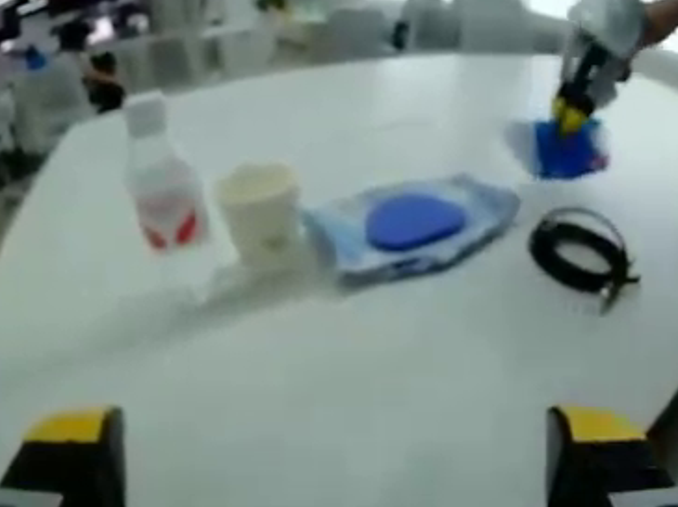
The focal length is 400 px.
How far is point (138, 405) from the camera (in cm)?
24.3
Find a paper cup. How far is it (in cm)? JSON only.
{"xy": [259, 194], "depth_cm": 30.6}
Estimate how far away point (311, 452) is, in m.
0.22
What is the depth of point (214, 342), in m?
0.29
